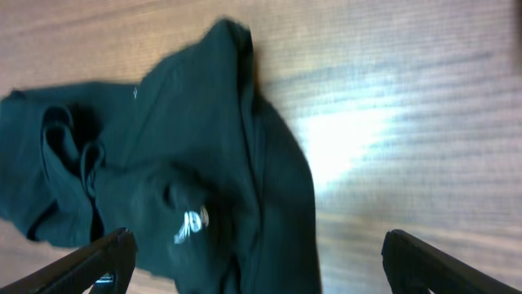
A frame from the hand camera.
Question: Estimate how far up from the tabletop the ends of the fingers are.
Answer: The tips are 124 millimetres up.

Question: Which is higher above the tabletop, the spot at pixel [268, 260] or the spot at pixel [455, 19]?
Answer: The spot at pixel [268, 260] is higher.

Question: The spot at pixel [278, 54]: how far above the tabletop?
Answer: It's 0 millimetres up.

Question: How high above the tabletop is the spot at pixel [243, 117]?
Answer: It's 37 millimetres up.

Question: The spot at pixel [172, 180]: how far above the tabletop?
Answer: Its height is 64 millimetres.

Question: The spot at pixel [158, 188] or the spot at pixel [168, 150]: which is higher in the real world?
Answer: It's the spot at pixel [158, 188].

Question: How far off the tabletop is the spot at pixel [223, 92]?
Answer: It's 45 millimetres up.

